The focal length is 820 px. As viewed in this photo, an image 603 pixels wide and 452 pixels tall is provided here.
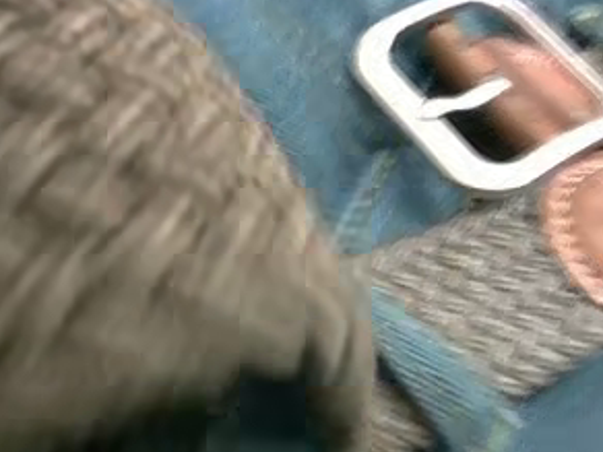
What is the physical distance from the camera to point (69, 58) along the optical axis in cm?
6.2

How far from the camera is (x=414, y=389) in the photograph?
11.3 centimetres

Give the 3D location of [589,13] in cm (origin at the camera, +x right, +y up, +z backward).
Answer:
(8.1, 6.0, -22.4)

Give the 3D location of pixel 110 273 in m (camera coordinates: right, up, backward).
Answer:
(-0.013, -0.003, -0.058)

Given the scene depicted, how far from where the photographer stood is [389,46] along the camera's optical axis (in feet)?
0.510

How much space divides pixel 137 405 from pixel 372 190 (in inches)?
3.59

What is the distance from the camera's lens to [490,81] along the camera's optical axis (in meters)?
0.156

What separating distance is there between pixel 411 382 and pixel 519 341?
0.081ft

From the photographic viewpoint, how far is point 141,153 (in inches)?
2.34

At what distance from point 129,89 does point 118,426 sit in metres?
0.025

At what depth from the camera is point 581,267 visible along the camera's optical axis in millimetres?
139

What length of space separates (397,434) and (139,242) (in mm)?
65

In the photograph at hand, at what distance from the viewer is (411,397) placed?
113 mm

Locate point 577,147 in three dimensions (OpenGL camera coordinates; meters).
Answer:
(0.052, 0.015, -0.152)

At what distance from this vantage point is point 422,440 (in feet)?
0.377

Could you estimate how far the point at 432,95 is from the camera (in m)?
0.157

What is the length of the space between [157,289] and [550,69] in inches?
4.87
